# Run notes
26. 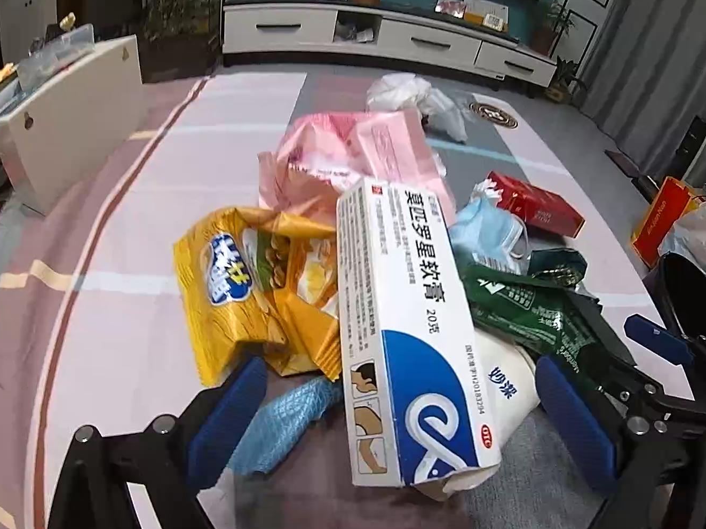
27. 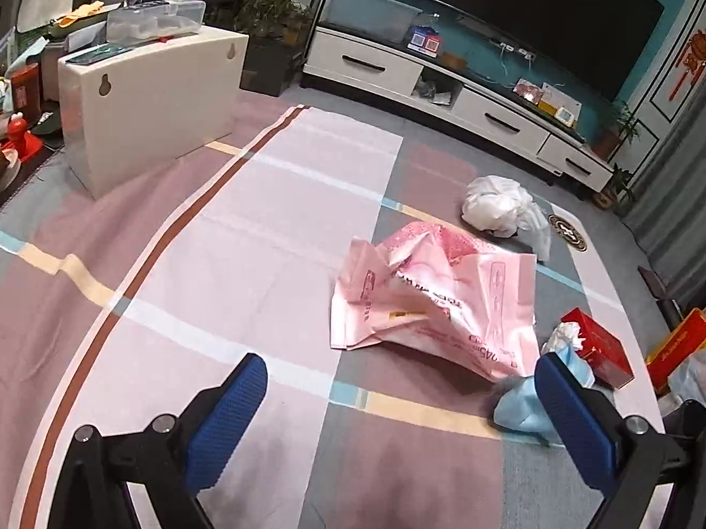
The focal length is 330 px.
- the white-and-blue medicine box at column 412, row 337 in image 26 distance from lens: 4.6 inches.
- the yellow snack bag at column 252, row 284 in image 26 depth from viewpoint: 5.2 inches.
